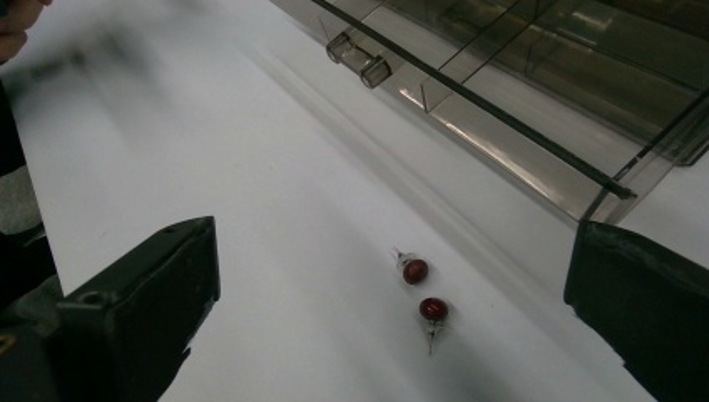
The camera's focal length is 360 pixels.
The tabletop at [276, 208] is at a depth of 0.192 metres.
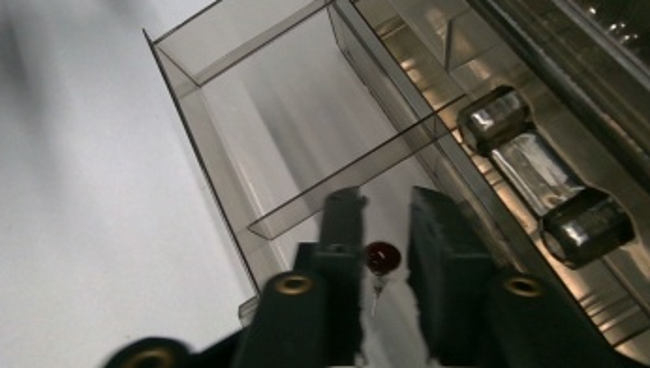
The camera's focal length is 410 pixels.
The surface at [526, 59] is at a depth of 0.067 metres.
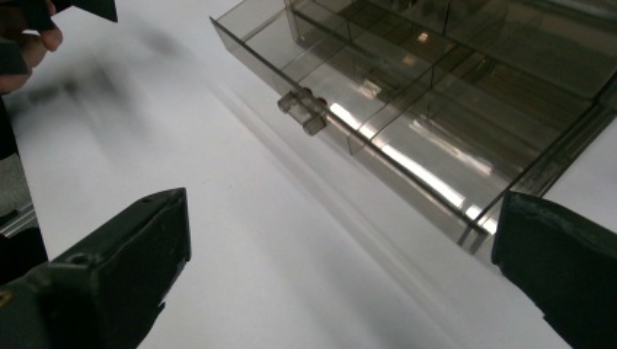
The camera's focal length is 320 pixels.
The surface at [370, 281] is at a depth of 0.175 metres.
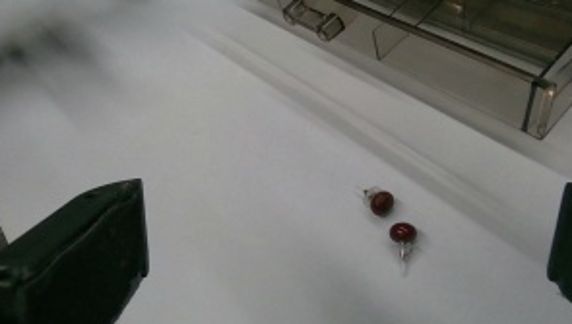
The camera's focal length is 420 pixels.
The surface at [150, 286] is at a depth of 0.202 metres.
